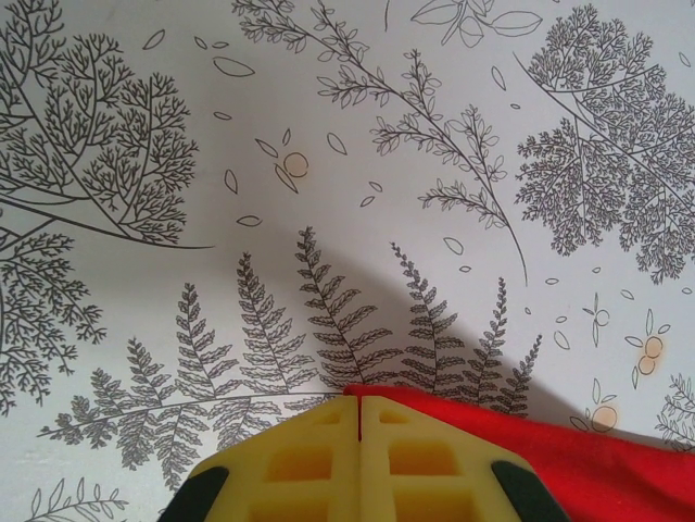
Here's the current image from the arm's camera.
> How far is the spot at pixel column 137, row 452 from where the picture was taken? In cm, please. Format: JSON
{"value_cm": 11.9}
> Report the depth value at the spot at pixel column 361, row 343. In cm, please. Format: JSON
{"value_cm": 13.6}
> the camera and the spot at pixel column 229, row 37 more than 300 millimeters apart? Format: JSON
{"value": false}
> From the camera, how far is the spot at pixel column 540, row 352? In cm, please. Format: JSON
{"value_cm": 15.8}
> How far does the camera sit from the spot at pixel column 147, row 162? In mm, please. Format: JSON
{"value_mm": 115}
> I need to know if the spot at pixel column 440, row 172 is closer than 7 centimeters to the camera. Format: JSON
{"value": false}
